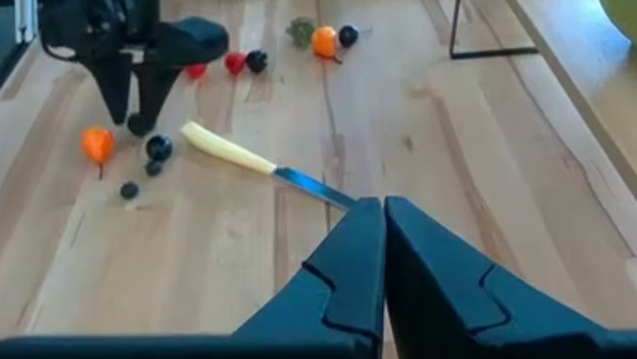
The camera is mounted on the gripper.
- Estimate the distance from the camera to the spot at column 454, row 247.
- 8.2 centimetres
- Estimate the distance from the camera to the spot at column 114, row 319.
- 40.0 centimetres
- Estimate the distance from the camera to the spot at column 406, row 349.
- 9.0 centimetres
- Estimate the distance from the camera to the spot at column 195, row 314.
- 39.9 centimetres
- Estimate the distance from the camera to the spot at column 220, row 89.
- 59.2 centimetres
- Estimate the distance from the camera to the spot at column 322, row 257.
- 7.9 centimetres
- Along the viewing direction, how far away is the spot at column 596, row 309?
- 37.7 centimetres
